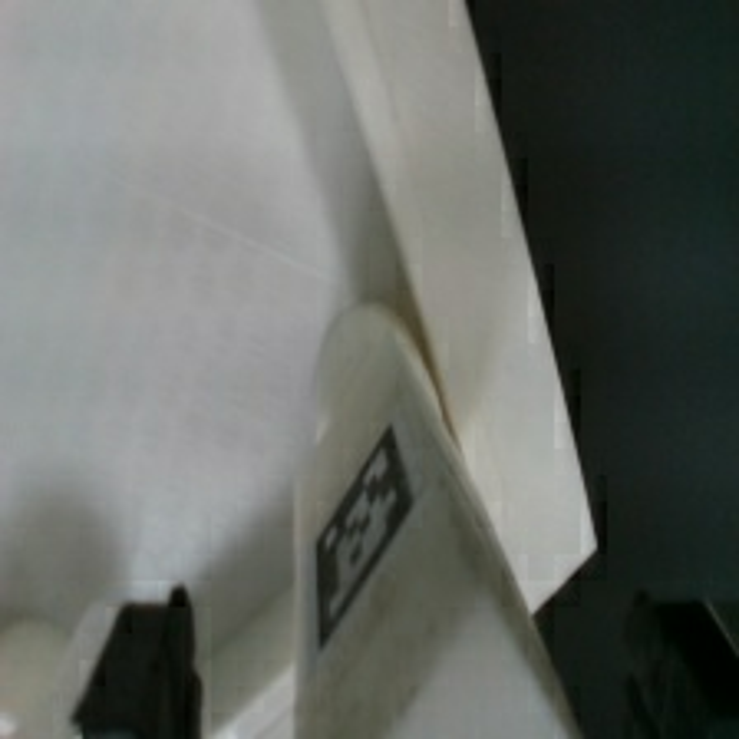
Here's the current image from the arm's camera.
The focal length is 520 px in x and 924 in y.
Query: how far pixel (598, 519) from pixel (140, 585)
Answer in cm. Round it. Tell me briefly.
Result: Looks like 15 cm.
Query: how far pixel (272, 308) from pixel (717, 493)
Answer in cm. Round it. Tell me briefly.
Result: Looks like 15 cm.
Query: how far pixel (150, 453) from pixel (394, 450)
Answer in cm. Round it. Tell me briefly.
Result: Looks like 9 cm.
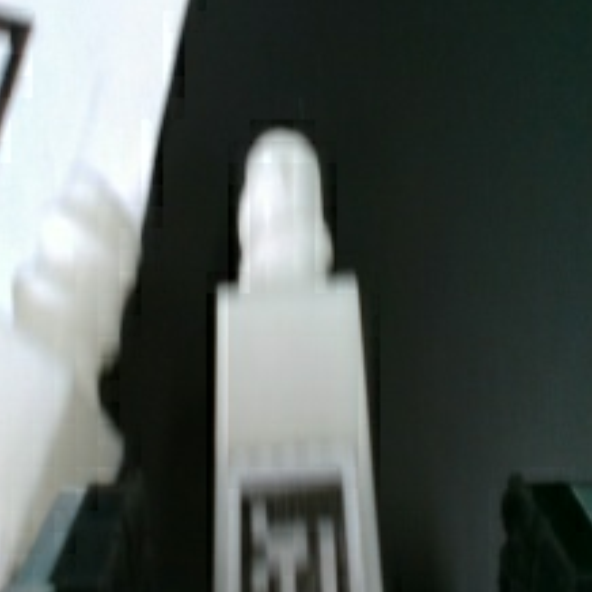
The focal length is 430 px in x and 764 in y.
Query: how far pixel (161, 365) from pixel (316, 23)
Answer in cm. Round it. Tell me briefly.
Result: Looks like 10 cm.
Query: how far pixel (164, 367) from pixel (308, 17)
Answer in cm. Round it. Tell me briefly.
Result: Looks like 10 cm.
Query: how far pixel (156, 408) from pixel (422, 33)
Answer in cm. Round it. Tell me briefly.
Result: Looks like 13 cm.
